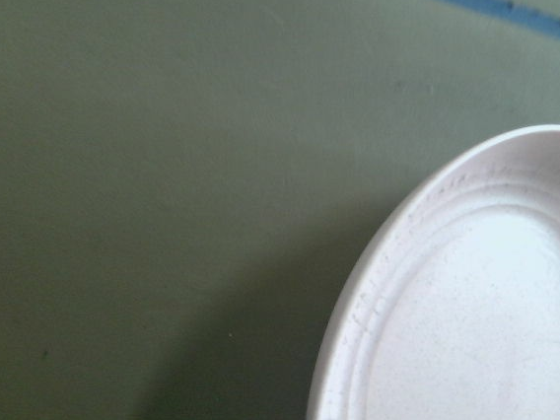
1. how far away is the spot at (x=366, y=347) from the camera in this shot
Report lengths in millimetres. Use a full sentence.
Measured from the camera, the spot at (x=366, y=347) is 187 millimetres away.
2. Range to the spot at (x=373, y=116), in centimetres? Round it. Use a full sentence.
The distance from the camera to the spot at (x=373, y=116) is 21 centimetres.
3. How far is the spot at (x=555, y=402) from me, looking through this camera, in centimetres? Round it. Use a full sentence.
The z-distance from the camera to the spot at (x=555, y=402) is 22 centimetres.
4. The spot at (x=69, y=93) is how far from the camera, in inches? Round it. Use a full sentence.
The spot at (x=69, y=93) appears at a camera distance of 7 inches.
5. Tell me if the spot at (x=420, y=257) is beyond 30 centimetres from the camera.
No.
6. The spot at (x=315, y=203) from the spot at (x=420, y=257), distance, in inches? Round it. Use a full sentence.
In the real scene, the spot at (x=315, y=203) and the spot at (x=420, y=257) are separated by 2 inches, point to point.
